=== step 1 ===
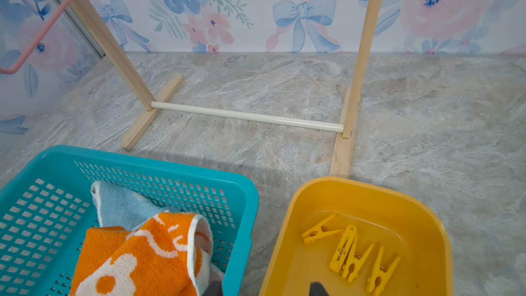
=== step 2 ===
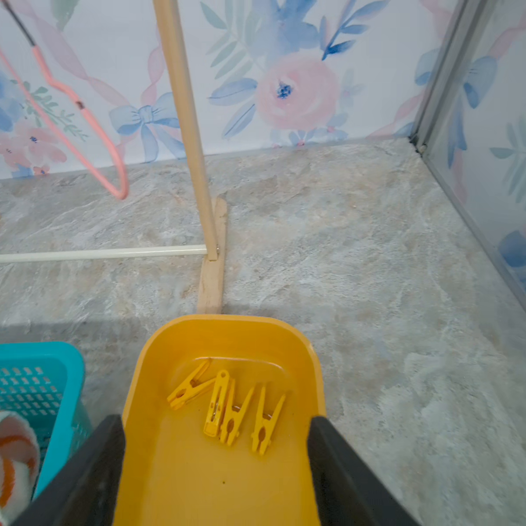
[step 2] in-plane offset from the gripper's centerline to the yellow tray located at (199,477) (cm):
left 2.3 / down 19.5
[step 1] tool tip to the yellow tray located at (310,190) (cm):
19.5
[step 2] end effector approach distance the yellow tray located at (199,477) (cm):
9.6
